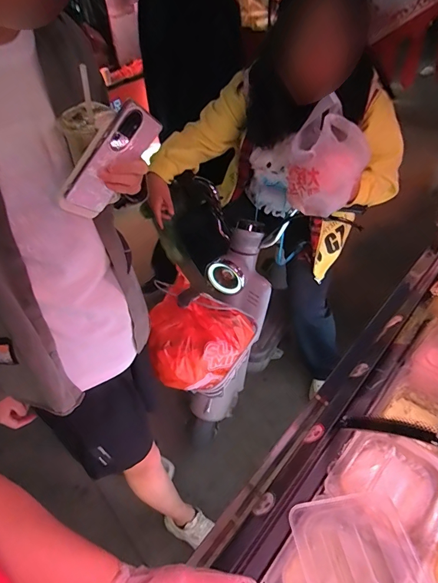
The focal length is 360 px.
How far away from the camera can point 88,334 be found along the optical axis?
707mm

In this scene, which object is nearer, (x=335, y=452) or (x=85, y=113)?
(x=85, y=113)

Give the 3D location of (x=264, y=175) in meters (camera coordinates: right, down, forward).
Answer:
(0.144, -0.373, 1.248)

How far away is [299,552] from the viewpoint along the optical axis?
524 millimetres

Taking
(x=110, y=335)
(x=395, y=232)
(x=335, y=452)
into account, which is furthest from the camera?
(x=395, y=232)

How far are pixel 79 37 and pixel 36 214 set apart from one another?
0.294 metres

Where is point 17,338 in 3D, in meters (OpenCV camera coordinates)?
(-0.371, 0.089, 0.629)

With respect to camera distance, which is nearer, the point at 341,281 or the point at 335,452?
the point at 335,452

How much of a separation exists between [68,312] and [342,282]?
1.900 metres

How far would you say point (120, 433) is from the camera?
0.846 metres

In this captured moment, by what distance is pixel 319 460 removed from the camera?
608mm

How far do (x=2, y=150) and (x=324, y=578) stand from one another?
788 millimetres

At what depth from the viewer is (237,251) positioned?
1213mm

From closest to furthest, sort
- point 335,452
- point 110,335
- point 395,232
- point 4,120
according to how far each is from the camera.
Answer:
point 4,120, point 335,452, point 110,335, point 395,232

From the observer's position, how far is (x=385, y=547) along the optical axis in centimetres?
52.6

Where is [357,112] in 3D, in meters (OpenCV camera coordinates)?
(0.379, -0.489, 1.089)

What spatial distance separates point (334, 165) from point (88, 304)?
0.681 meters

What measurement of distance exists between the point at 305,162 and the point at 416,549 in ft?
2.722

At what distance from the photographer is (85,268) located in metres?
0.665

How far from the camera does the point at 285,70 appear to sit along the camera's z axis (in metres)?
1.028

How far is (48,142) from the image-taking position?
57.0cm

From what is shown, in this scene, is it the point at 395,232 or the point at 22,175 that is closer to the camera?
the point at 22,175

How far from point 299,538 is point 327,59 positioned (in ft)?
3.512
